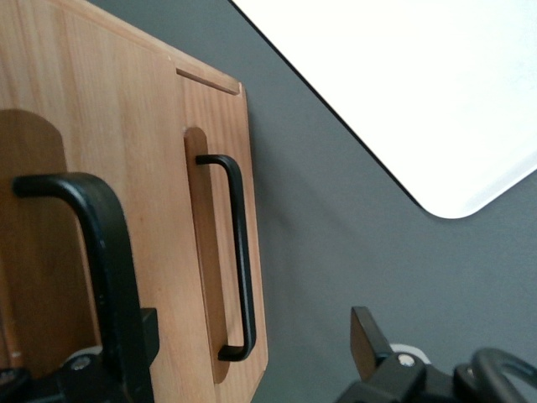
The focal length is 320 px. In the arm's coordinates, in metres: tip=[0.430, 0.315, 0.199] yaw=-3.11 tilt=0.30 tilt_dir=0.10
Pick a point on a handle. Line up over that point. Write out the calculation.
Handle: pixel (230, 353)
Spot straight below the gripper: (322, 220)
Error right in the image ≈ -0.056 m
Error up in the image ≈ -0.086 m
Image right, in the arm's axes = (cos(yaw), sin(yaw)) = (cos(-3.11), sin(-3.11)) = (-1.000, -0.032)
Image up, in the arm's axes = (-sin(yaw), cos(yaw)) = (0.032, -1.000)
Move = error right * image right + error up * image up = -0.056 * (-1.000, -0.032) + (-0.086) * (0.032, -1.000) = (0.053, 0.088) m
Goal = tip + move = (0.430, 0.315) + (0.053, 0.088) = (0.483, 0.403) m
Distance to move = sqrt(0.053^2 + 0.088^2) = 0.103 m
Lined up to begin with (within 0.02 m)? 0.103 >= 0.02, so no
